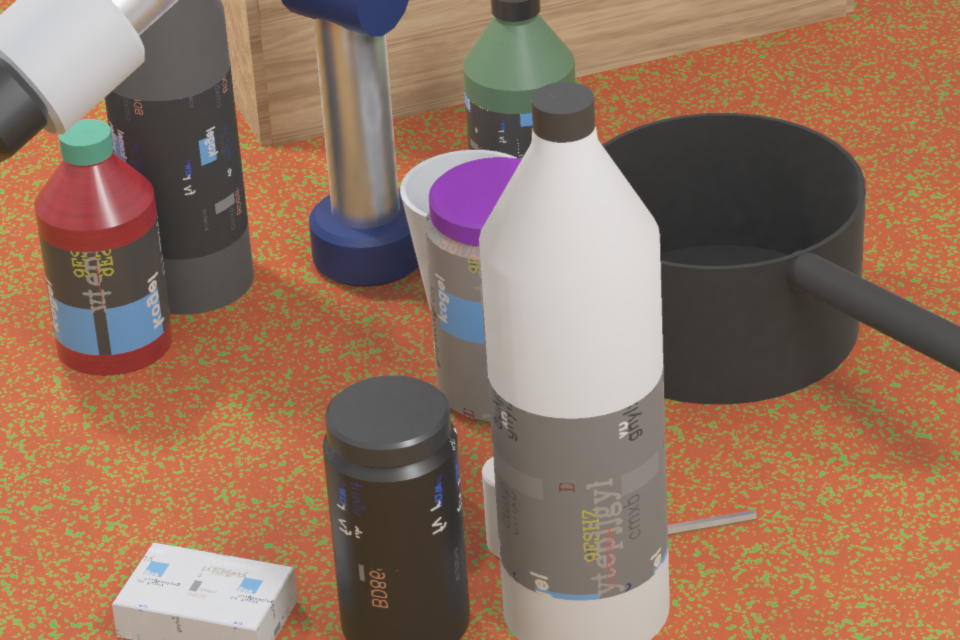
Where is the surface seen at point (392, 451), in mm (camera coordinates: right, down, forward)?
(-43, 65, 1578)

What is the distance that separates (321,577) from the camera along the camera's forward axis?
5.646 ft

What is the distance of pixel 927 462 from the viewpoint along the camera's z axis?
1.78 m

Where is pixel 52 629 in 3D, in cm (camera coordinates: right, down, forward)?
(-22.7, 16.4, 169.7)

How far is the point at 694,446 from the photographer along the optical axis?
1800 mm

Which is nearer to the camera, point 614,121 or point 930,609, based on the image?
point 930,609

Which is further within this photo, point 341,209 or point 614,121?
point 614,121

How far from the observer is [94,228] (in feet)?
6.01

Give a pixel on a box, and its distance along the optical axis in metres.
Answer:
(203,597), 1.675 metres

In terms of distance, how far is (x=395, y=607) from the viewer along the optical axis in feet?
5.35

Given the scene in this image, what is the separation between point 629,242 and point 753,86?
0.62 m

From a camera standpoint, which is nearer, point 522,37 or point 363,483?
point 363,483

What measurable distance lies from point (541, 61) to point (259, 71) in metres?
0.23

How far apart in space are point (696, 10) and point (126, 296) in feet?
1.63

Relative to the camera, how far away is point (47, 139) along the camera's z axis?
212.0 cm

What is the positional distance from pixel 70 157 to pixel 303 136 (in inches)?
11.65

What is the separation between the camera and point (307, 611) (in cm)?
169.8

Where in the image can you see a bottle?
(576, 387)

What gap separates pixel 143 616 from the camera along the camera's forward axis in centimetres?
167.3
